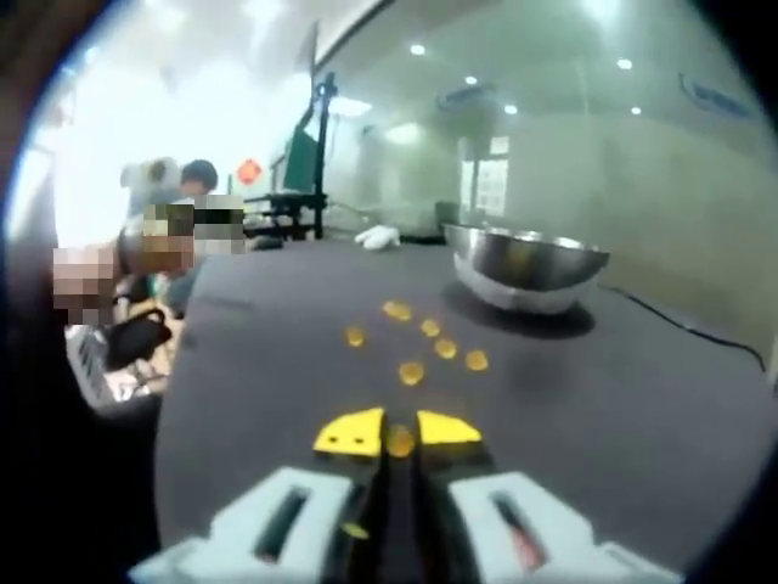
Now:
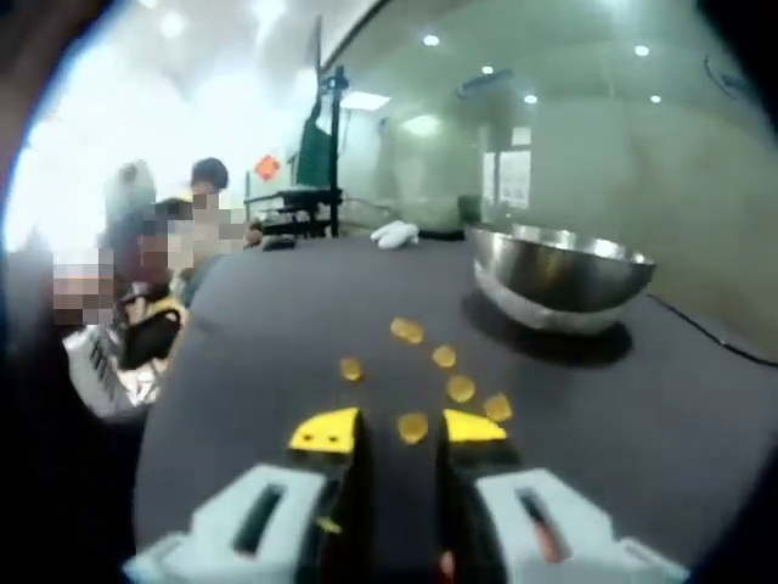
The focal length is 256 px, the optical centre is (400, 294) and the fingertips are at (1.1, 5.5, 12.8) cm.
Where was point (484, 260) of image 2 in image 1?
[462, 253]
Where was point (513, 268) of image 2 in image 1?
[486, 257]
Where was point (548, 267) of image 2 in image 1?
[516, 255]
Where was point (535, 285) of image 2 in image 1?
[504, 270]
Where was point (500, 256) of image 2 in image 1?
[475, 248]
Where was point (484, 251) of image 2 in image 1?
[462, 244]
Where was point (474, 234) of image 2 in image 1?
[453, 230]
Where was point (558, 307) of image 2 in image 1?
[523, 287]
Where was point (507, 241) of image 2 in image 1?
[482, 235]
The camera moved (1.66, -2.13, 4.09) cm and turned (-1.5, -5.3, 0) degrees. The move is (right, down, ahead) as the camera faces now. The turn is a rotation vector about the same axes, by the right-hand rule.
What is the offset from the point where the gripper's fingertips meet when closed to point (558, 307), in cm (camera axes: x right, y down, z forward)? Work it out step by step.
Match in image 1: (523, 287)
Lens distortion: too large to triangulate
Estimated depth ≈ 15.9 cm
Right of the camera ≈ 11.4 cm
Down from the camera ≈ 0.9 cm
Offset = (right, down, depth) − fingertips = (11.4, 0.9, 15.9) − (1.1, 5.5, 12.8) = (10.3, -4.6, 3.1) cm
Between the fingers? no
